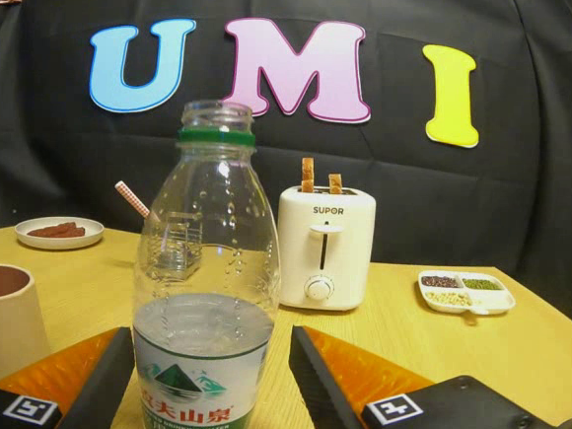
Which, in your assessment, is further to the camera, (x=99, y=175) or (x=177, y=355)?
(x=99, y=175)

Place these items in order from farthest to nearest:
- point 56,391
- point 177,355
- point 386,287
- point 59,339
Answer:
point 386,287 > point 59,339 > point 177,355 > point 56,391

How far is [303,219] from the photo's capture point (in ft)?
1.253

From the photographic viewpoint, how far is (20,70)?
71.6cm

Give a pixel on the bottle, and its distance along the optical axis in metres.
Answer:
(204, 297), 0.112 metres

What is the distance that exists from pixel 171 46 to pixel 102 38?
0.246m

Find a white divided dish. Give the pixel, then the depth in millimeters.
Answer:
(465, 292), 452 millimeters

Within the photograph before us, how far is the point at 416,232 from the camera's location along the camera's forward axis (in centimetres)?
74.8

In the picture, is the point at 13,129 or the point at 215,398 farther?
the point at 13,129

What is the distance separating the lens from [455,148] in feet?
2.352

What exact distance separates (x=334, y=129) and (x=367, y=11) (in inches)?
15.92

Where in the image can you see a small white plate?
(59, 233)

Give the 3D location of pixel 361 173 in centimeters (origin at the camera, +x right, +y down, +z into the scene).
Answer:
(17.8, -10.7, 73.4)

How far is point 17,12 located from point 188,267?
1.410m

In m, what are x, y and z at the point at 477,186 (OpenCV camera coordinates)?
(0.502, -0.072, 0.728)

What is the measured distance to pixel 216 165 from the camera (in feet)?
0.389

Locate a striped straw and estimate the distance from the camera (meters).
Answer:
(132,199), 0.436 meters

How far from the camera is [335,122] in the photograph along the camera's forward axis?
721 mm

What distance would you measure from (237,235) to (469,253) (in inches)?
32.44

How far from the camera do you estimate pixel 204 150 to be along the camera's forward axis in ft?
0.389

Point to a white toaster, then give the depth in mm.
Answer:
(326,248), 381 mm

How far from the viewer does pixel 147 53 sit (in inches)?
27.88
